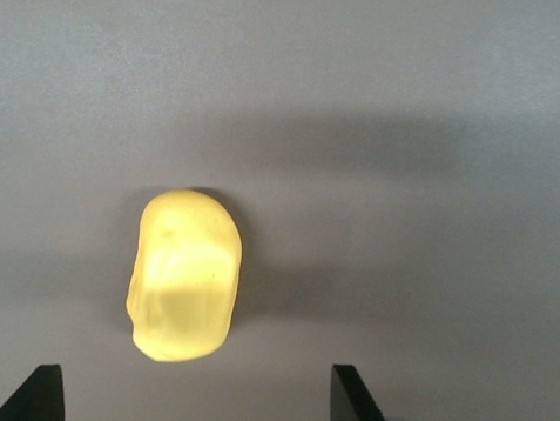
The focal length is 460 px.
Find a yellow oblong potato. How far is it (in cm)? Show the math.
Location: (184, 276)
Endpoints: (170, 360), (199, 193)
Apparent size = √((199 - 170)² + (360 - 193)²) = 169 px
True size ≈ 8.5 cm
Depth = focal length · true size / apparent size = 460 · 8.5 / 169 = 23.1 cm
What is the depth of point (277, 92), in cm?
23.7
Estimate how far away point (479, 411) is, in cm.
27.8
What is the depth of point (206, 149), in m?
0.24
